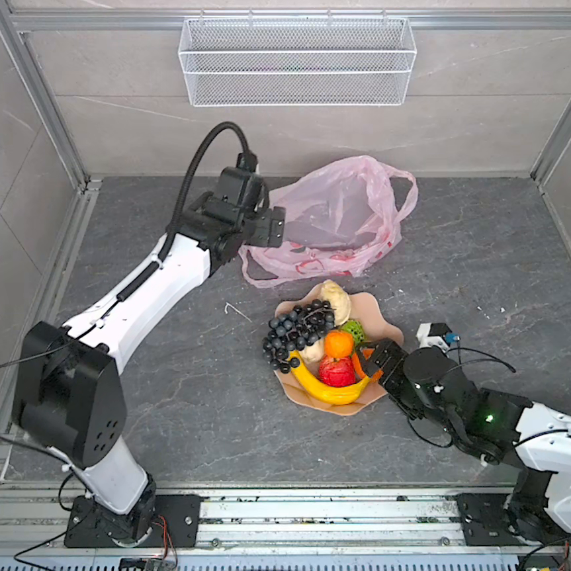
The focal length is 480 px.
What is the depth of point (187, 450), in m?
0.820
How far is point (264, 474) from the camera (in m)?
0.796
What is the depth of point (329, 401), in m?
0.819
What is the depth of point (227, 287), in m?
1.020
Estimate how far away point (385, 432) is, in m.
0.837
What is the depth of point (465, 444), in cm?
62.7
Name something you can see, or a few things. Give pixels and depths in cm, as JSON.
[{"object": "red fake strawberry", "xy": [335, 370], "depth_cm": 83.2}]
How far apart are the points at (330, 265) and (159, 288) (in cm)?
45.9
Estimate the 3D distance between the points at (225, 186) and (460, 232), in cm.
67.7
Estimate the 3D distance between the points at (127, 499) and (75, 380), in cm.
28.0
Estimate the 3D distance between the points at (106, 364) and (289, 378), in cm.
46.6
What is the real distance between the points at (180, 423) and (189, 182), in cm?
47.8
